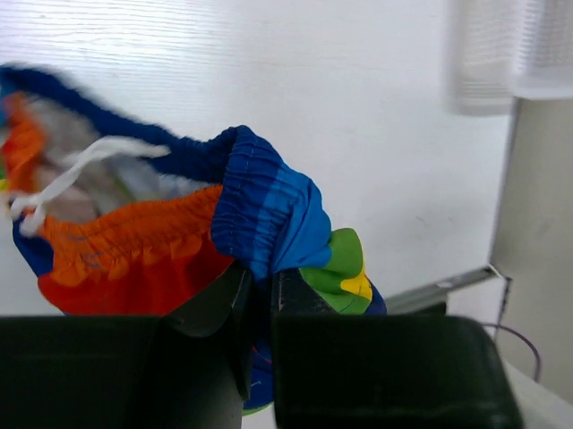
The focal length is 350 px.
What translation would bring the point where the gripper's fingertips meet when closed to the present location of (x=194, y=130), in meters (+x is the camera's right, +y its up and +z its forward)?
(-0.093, 0.118, 0.256)

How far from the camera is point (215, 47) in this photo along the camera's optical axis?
392mm

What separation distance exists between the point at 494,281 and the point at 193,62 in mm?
771

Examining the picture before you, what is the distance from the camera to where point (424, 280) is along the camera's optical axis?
67.5 cm

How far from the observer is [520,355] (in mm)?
797

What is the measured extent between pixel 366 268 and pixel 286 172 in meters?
0.497

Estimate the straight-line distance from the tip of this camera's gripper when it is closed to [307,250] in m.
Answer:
0.023

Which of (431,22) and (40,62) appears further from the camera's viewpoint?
(431,22)

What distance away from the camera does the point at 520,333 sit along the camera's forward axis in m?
0.793

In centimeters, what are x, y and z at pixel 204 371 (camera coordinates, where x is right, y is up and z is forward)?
(-1.3, -2.6, 5.9)

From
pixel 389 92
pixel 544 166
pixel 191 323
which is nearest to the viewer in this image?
pixel 191 323

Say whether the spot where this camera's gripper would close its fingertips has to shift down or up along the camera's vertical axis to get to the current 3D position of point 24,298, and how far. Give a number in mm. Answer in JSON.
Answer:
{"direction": "down", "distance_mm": 70}

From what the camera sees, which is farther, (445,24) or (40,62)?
(445,24)

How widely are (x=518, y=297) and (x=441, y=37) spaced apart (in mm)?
595

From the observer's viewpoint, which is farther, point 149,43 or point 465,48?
point 465,48

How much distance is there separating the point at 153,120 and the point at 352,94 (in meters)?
0.270

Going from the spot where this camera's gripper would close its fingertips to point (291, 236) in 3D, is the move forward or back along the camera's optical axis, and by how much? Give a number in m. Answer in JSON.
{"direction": "back", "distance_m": 0.025}

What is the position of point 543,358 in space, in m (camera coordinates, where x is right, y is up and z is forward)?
(0.575, -0.307, 0.757)

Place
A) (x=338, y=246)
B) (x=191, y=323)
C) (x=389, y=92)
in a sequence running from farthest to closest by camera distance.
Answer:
(x=389, y=92), (x=338, y=246), (x=191, y=323)

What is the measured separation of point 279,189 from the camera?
0.125 metres

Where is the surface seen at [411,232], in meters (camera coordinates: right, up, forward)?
(0.233, -0.026, 0.621)

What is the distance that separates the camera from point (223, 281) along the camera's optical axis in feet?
0.345

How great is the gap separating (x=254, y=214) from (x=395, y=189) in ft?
1.632

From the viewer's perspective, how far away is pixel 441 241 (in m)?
0.666

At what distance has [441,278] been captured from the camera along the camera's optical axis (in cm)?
69.9

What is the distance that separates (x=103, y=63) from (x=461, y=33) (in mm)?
527

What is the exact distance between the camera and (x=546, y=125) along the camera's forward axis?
678mm
